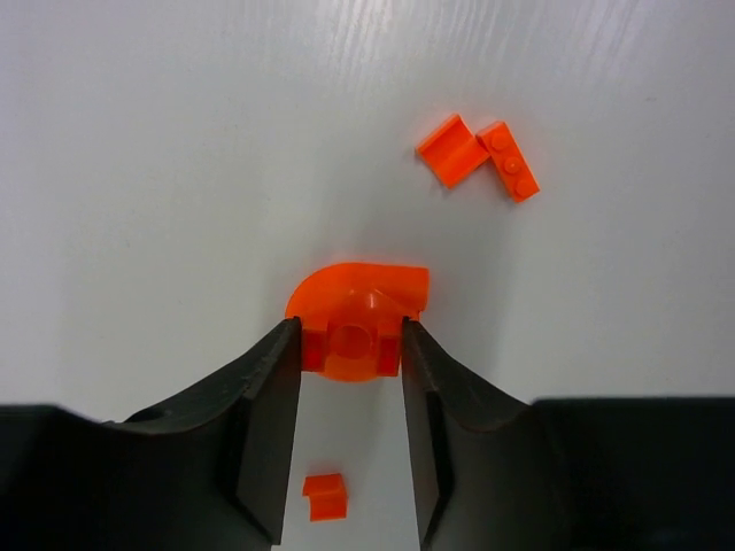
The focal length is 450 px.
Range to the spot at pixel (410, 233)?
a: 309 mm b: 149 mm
b

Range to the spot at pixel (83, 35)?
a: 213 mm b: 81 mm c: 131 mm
c

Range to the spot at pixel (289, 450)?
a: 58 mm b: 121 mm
b

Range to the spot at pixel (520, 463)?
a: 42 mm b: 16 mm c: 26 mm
a

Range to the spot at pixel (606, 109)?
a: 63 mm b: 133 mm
b

